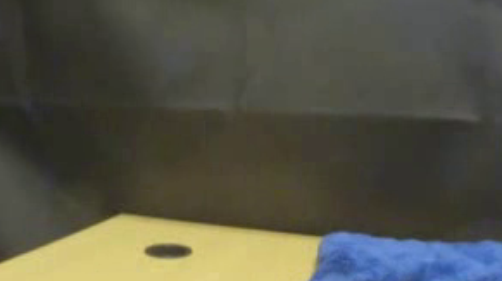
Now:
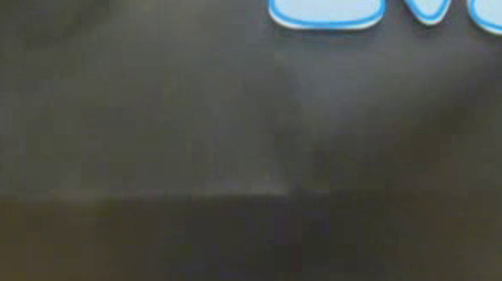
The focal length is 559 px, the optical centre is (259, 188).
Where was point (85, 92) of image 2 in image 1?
[322, 30]
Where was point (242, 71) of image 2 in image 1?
[446, 21]
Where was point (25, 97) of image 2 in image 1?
[270, 32]
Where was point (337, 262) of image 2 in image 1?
out of view
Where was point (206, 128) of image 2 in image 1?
[419, 65]
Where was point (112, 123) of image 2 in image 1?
[344, 56]
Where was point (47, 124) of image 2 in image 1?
[288, 55]
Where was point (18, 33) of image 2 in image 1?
out of view
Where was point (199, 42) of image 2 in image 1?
out of view
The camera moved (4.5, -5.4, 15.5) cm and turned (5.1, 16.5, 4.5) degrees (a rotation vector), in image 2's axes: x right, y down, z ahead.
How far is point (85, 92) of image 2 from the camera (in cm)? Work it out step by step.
In image 1: (322, 30)
Lens distortion: too large to triangulate
Estimated depth ≈ 58.3 cm
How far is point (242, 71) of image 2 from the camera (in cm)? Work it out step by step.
In image 1: (446, 21)
Lens distortion: too large to triangulate
Estimated depth ≈ 59.1 cm
